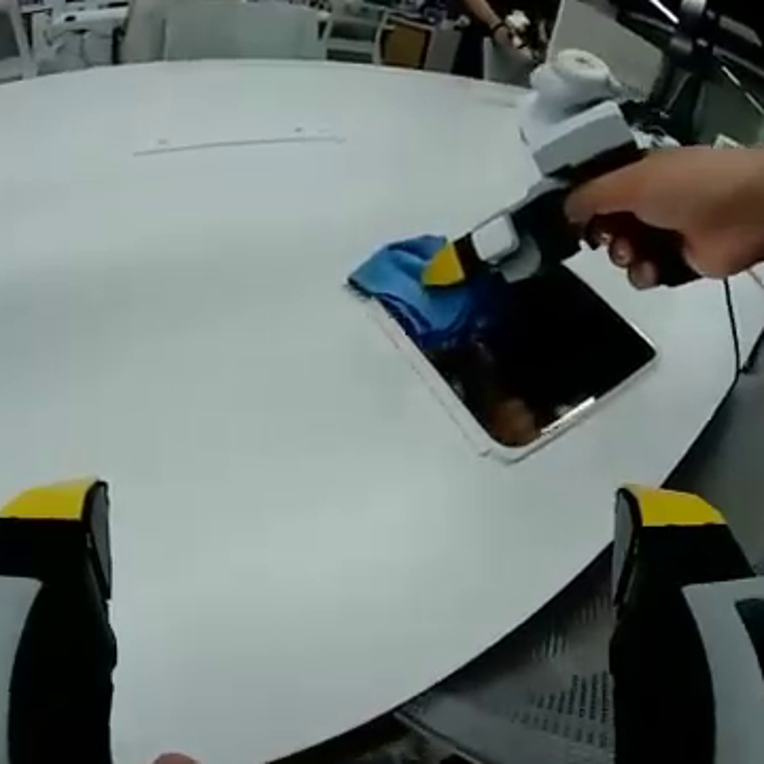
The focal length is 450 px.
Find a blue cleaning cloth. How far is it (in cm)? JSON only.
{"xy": [438, 317], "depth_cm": 32.8}
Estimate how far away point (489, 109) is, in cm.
102.4
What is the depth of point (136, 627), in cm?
15.6
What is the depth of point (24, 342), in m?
0.267
